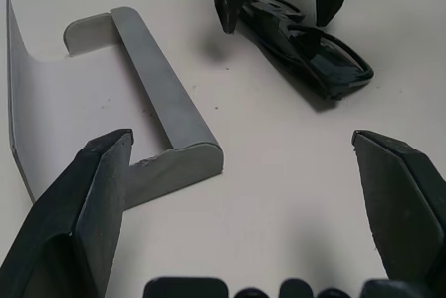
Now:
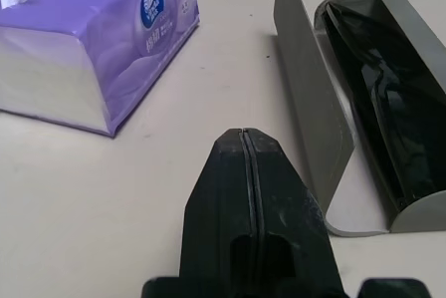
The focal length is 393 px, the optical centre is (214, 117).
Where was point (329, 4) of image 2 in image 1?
[72, 30]
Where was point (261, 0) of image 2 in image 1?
[25, 38]
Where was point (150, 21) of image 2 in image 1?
out of view
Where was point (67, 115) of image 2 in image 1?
out of view
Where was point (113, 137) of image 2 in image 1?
out of view
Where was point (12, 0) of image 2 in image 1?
out of view
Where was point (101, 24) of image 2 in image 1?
out of view
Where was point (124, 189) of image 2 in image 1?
out of view
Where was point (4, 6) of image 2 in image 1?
out of view
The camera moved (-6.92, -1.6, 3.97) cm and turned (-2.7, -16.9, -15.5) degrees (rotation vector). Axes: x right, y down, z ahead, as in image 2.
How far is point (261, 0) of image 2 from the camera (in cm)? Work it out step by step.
Match in image 1: (25, 38)
Lens distortion: small
With the camera's turn undone = (25, 38) rotated by (2.7, 16.9, 15.5) degrees = (178, -4)
Parallax in x = 178 - 261 = -83 px
Pixels from centre = 178 - 214 = -36 px
Depth = (focal length * move right - pixels from centre * move ahead) / parallax = (393 * (-6.92) - (-36) * 3.97) / (-83) = (-2719.56 - (-142.92)) / (-83) = -2576.64 / (-83) = 31.0 cm
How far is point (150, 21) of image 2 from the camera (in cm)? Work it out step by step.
Match in image 1: out of view, so can't triangulate
Depth by eye ~ 21.7 cm
